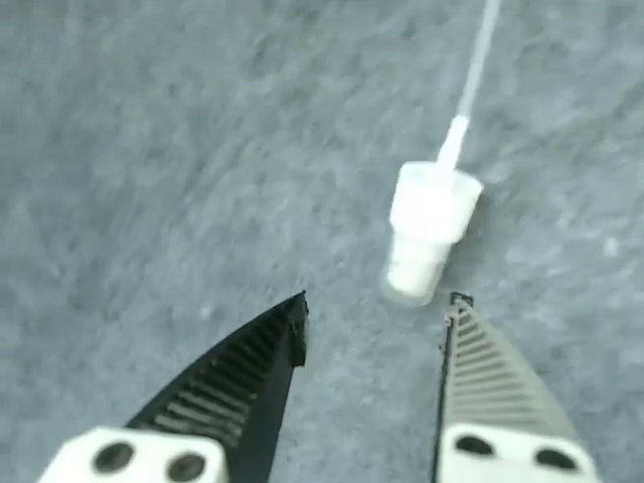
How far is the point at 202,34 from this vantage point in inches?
5.52

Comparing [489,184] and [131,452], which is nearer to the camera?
[131,452]

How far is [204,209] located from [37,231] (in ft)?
0.265

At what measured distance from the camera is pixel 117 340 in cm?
20.5

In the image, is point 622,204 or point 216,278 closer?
point 622,204

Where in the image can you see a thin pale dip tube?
[477,61]

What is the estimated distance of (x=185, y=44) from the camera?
143 mm

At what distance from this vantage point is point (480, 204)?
0.457ft

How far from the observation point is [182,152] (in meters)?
0.159

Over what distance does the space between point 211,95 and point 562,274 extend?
0.124 meters

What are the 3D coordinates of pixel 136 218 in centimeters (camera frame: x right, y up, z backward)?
(-7.1, 0.9, -17.5)

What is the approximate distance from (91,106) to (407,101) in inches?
4.31

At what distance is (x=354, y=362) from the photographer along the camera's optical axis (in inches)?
6.93

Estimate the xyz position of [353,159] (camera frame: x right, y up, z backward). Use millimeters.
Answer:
(10, 26, -144)

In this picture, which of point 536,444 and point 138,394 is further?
point 138,394

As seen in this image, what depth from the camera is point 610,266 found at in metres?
0.136

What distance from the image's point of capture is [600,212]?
0.131 metres

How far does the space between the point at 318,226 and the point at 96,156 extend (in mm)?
87
